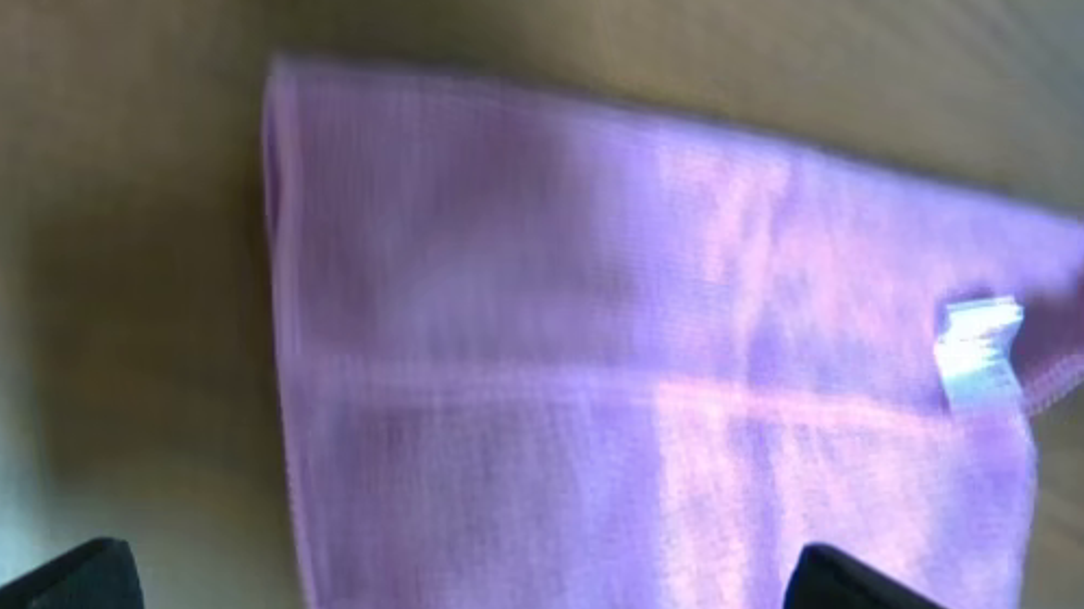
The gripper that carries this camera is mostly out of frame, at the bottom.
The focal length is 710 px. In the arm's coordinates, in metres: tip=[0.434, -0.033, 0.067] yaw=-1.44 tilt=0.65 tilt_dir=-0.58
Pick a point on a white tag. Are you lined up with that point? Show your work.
White tag: pixel (980, 320)
Where the gripper would land if it went straight down: (301, 480)
Error right in the picture ~ 0.269 m
Error up in the picture ~ 0.044 m
Picture right, in the arm's axes = (cos(yaw), sin(yaw)) = (cos(-1.44), sin(-1.44)) = (0.130, -0.991)
Picture up, in the arm's axes = (-sin(yaw), cos(yaw)) = (0.991, 0.130)
Move = error right * picture right + error up * picture up = 0.269 * (0.130, -0.991) + 0.044 * (0.991, 0.130) = (0.079, -0.261) m
Goal = tip + move = (0.434, -0.033) + (0.079, -0.261) = (0.513, -0.294) m
Distance to move = sqrt(0.079**2 + (-0.261)**2) = 0.273 m
Lined up (within 0.02 m)? 0.273 >= 0.02, so no
